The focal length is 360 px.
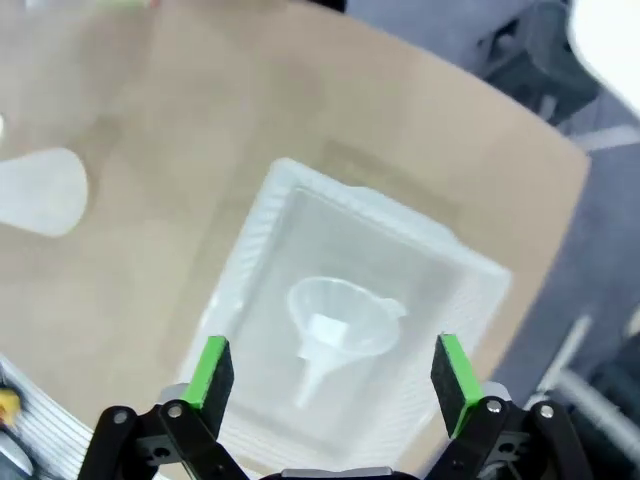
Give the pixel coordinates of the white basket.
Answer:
(235,284)

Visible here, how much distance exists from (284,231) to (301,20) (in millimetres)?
227

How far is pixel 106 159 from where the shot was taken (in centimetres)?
35.4

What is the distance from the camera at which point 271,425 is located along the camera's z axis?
370mm

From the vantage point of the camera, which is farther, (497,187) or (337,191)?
(497,187)

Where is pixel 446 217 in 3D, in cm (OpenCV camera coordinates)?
(12.4, -2.7, 34.7)

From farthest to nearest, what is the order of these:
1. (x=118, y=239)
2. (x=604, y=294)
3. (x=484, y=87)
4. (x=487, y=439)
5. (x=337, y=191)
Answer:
1. (x=604, y=294)
2. (x=118, y=239)
3. (x=484, y=87)
4. (x=337, y=191)
5. (x=487, y=439)

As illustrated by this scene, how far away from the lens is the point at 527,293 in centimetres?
34.8

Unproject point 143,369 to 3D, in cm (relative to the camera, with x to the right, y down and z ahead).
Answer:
(-20.7, 14.5, 37.2)

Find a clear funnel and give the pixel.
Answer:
[340, 325]

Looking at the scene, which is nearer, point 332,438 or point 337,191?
point 337,191

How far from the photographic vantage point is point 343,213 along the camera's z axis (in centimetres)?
35.0

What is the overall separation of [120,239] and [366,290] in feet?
0.889

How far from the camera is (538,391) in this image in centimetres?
118.6

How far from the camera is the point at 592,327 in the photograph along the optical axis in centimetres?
118.1

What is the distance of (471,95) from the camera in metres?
0.336

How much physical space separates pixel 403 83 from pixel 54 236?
0.442 m

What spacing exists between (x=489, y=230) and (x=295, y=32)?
0.946 ft

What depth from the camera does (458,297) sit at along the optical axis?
35.1 centimetres
